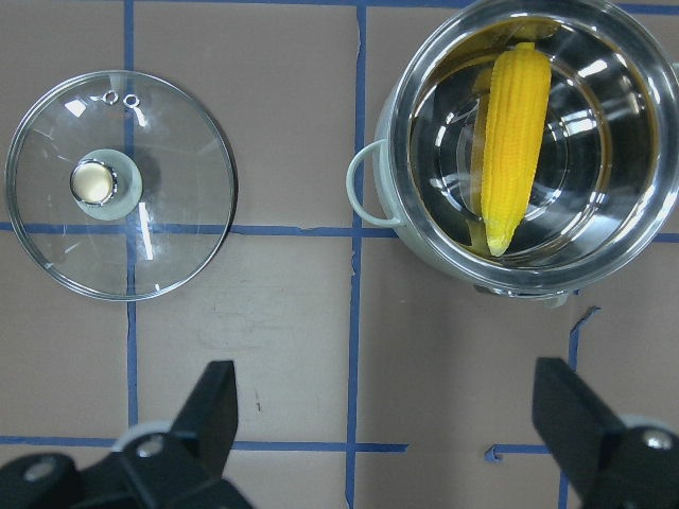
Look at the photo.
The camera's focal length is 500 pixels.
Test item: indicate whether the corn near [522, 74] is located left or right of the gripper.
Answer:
right
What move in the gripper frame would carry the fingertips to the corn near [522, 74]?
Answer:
13.1 centimeters to the right, 13.3 centimeters up, 30.2 centimeters forward
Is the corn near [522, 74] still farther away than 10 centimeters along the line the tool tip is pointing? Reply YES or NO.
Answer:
YES
